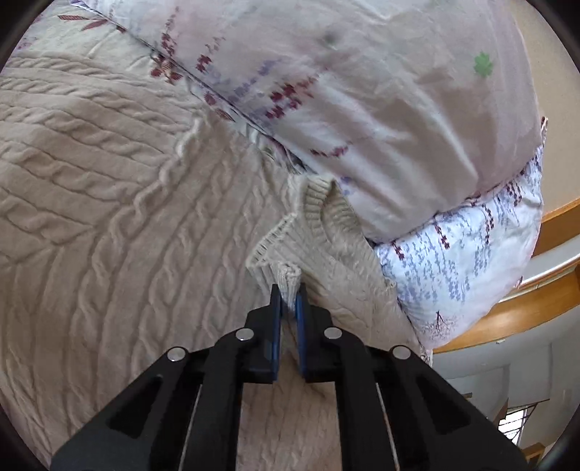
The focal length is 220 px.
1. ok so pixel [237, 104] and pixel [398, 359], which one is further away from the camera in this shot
Pixel [237, 104].
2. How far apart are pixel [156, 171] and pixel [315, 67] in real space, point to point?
Around 4.2 inches.
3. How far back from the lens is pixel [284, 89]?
Around 4.8 inches.
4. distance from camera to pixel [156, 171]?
Around 3.7 inches.
